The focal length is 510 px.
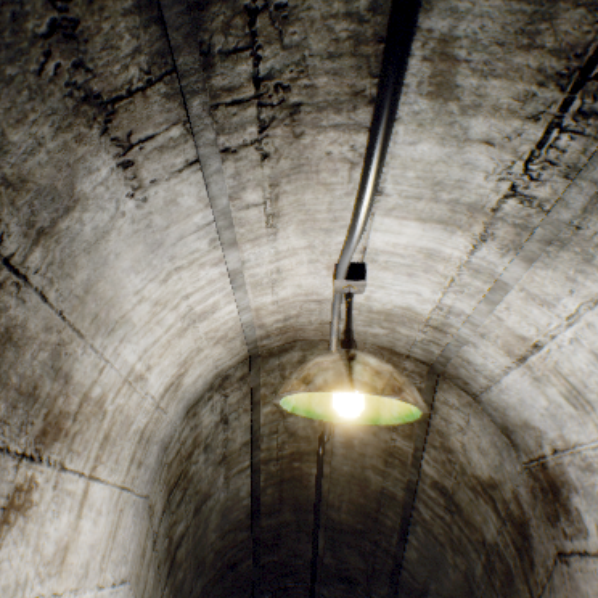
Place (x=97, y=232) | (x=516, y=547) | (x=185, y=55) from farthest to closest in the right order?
(x=516, y=547), (x=97, y=232), (x=185, y=55)

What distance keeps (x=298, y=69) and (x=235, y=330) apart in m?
1.30

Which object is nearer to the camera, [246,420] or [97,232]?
[97,232]

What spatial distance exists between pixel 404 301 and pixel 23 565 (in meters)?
1.54

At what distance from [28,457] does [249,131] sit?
96 cm

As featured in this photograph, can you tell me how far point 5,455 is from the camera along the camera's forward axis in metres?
1.11

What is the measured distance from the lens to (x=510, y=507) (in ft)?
8.33

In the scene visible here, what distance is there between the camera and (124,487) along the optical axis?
196 centimetres

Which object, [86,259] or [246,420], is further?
[246,420]

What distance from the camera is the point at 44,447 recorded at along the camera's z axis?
128 cm

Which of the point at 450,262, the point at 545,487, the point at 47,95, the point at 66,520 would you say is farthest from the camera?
the point at 545,487

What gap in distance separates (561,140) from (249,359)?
1.74 metres

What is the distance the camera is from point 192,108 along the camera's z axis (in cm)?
102

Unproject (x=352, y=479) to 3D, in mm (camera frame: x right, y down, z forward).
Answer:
(273, 1015, 3096)

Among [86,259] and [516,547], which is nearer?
[86,259]

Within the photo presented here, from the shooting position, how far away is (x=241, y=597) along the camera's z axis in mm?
3523

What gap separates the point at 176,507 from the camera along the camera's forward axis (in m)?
2.63

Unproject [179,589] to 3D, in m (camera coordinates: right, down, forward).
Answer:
(-0.69, 1.60, 2.91)

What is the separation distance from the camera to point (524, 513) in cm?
246

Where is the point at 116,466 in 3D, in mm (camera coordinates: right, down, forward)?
(-669, 605, 1825)

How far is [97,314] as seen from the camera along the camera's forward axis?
1.31 metres

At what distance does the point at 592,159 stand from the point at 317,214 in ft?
2.26

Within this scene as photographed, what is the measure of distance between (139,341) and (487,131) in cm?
115
